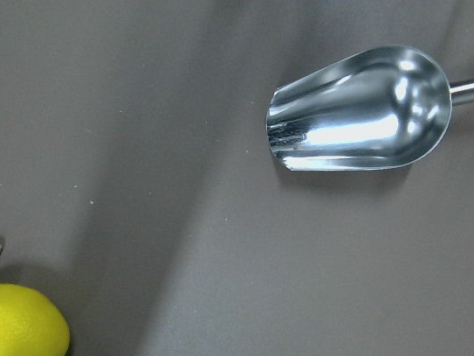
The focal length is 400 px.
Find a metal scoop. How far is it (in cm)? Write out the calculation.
Location: (374, 109)
Edges: (400, 45), (413, 161)
Size in the image = sqrt((413 - 400)**2 + (161 - 45)**2) = 117 px
Physical size ~ 9.4 cm
Depth = focal length * physical size / size in the image = 400 * 9.4 / 117 = 32.1 cm
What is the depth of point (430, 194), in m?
0.375
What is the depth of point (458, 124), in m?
0.373
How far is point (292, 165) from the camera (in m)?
0.353
